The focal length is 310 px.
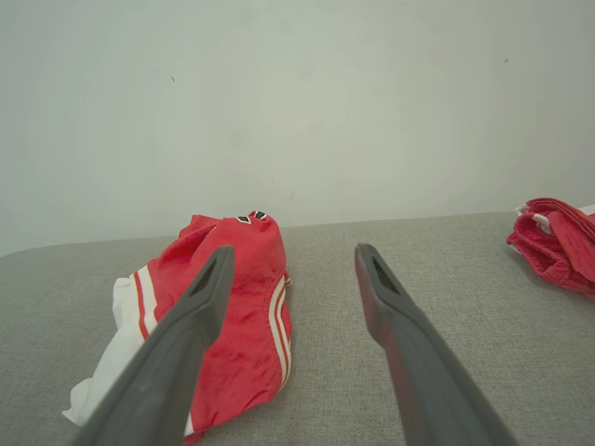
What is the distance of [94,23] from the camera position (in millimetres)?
564

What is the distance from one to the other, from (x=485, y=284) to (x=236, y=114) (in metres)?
0.497

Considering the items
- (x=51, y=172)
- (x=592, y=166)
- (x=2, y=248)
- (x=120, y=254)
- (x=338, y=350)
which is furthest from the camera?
(x=2, y=248)

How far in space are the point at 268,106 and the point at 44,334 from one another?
47.2cm

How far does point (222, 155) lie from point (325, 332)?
0.463 m

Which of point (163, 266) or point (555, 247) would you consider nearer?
point (163, 266)

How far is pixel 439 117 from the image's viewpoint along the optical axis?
21.04 inches

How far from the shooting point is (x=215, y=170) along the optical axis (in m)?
0.629

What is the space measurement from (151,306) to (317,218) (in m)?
0.450

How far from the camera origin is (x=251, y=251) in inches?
9.45

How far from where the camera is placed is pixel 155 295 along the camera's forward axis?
0.754 feet

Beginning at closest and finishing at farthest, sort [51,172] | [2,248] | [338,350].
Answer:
[338,350] < [51,172] < [2,248]

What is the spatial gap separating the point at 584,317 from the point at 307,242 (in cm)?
29.1

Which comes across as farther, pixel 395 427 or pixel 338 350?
pixel 338 350

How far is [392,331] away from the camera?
77 mm

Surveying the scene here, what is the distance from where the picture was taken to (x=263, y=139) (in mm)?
593

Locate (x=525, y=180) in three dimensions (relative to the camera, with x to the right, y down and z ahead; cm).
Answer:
(42.3, -8.0, 54.8)

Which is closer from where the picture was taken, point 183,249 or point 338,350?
point 338,350

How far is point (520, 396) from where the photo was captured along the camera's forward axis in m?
0.181

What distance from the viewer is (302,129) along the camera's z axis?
22.67 inches

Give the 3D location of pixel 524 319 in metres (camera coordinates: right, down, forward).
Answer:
(0.188, 0.080, 0.236)

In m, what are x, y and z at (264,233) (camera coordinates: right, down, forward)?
(-0.029, 0.009, 0.264)

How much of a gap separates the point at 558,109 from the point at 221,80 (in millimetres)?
586
